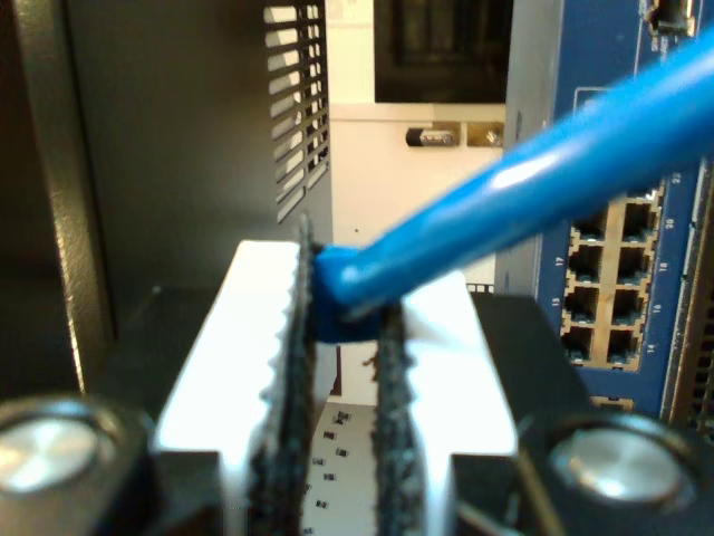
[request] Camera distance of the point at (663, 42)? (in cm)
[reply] 19.3 centimetres
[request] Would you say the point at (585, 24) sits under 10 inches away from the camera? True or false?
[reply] True
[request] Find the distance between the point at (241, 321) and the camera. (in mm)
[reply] 87 millimetres
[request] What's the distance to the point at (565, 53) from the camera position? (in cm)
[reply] 19.9 centimetres
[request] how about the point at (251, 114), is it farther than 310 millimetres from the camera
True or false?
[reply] True
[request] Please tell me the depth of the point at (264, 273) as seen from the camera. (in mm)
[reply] 99 millimetres
